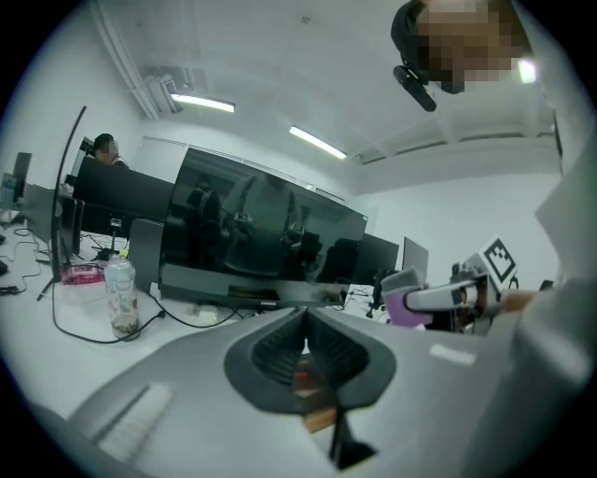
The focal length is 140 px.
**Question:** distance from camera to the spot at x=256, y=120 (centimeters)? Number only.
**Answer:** 246.7

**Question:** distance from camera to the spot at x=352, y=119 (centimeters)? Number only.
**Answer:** 215.3

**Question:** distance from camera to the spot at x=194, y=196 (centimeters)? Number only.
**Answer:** 28.1

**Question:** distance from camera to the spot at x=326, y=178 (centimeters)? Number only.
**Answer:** 332.1

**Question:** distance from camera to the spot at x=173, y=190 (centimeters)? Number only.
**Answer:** 25.6

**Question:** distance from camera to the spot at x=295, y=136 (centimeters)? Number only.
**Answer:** 285.2

